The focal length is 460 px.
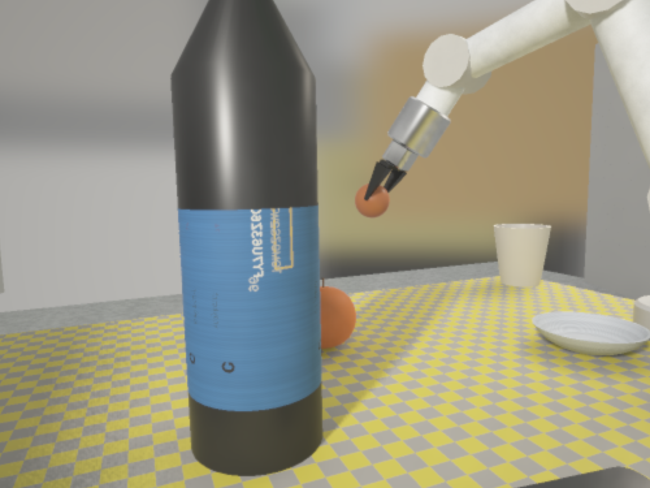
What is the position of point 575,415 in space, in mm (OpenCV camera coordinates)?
(179, 123, 331)

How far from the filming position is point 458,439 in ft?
0.992

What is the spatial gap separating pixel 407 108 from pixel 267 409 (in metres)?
0.540

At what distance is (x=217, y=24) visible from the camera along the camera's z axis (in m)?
0.247

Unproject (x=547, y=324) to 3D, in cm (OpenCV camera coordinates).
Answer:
(24.1, 8.7, 49.8)

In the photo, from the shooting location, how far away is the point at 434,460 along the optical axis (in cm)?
28.0

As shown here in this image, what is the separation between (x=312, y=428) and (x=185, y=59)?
0.231m

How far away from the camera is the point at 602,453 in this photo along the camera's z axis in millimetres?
285

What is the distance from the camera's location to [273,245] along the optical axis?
0.830 feet

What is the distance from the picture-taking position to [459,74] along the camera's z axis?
0.637m

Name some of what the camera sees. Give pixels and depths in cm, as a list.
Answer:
- ball (373, 202): 72.3 cm
- bottle (248, 225): 24.8 cm
- bowl (592, 331): 49.3 cm
- cup (521, 253): 72.0 cm

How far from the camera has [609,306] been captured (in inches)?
24.12

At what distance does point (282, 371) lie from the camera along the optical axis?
0.867 feet
